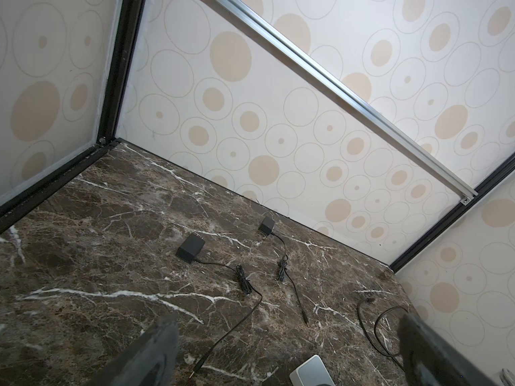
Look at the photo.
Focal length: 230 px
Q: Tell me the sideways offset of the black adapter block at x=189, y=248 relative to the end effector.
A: Left: 19.0 centimeters
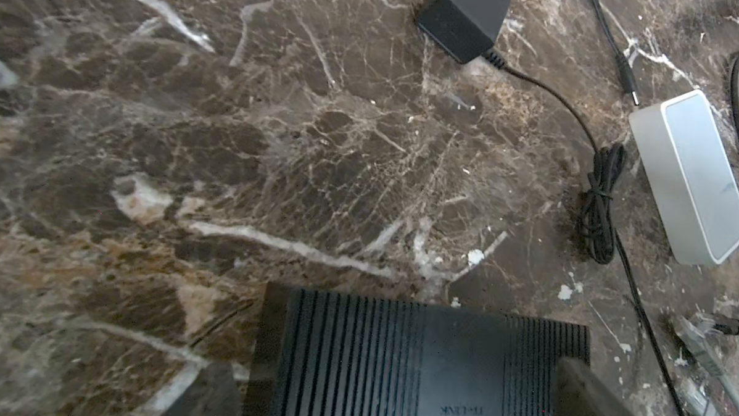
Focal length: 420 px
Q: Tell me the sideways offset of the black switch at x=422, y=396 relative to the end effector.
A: Right: 1.1 centimeters
